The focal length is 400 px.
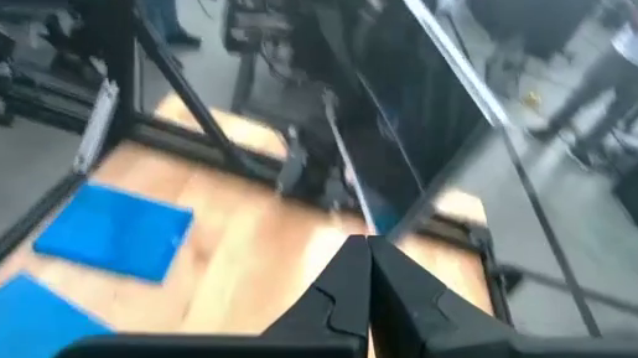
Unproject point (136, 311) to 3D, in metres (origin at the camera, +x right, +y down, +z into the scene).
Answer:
(-0.228, 0.167, 0.499)

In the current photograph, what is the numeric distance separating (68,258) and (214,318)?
0.207m

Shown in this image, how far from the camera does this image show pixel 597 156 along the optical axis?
141.38 inches

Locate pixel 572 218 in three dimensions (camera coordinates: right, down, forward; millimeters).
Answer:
(1742, 273, 2695)

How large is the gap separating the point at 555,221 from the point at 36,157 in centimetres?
290.9

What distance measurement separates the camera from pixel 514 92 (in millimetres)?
4139

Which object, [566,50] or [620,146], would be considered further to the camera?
[566,50]

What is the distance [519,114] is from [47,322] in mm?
4101

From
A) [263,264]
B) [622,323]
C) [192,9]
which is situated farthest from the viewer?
[192,9]

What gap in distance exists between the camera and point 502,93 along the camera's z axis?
403.8 centimetres

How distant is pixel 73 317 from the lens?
464 mm

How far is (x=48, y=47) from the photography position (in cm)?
189.4

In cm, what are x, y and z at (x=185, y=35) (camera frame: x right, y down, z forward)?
(-87.6, -94.1, 265.3)

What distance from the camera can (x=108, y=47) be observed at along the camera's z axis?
0.624 metres

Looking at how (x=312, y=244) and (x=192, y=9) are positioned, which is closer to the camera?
(x=312, y=244)

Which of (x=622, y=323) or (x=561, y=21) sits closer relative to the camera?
(x=622, y=323)

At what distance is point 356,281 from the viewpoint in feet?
0.248

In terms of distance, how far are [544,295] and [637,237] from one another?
1.337 meters

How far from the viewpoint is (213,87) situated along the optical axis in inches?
93.17

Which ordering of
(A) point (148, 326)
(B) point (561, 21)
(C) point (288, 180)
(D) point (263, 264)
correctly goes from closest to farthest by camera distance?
(A) point (148, 326), (D) point (263, 264), (C) point (288, 180), (B) point (561, 21)

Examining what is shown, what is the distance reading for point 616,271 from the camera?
7.812 feet

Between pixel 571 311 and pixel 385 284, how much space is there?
2.405 meters

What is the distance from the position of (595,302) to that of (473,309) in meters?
2.592
